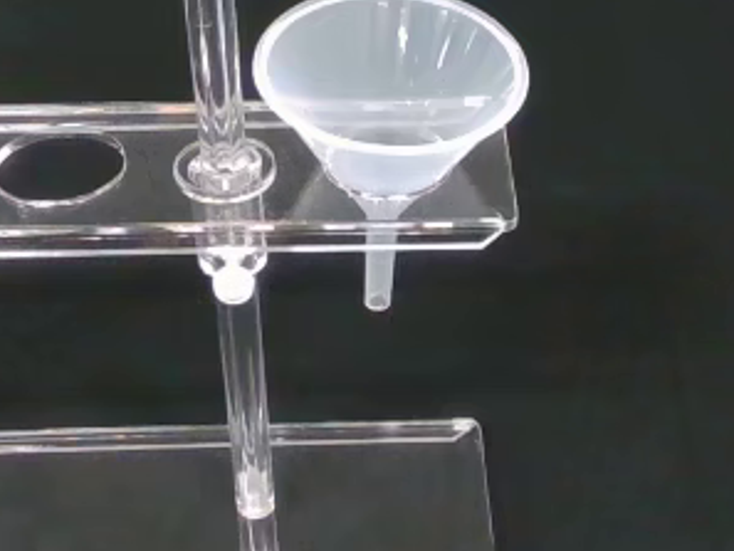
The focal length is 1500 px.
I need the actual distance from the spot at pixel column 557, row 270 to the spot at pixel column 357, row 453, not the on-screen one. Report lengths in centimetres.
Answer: 16.2 cm
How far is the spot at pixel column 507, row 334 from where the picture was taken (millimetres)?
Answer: 731 mm
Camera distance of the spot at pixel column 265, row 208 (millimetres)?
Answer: 507 mm
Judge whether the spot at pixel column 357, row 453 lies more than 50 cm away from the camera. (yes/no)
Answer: yes
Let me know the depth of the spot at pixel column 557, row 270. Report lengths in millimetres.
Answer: 767 mm
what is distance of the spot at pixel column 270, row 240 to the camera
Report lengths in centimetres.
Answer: 50.2 cm
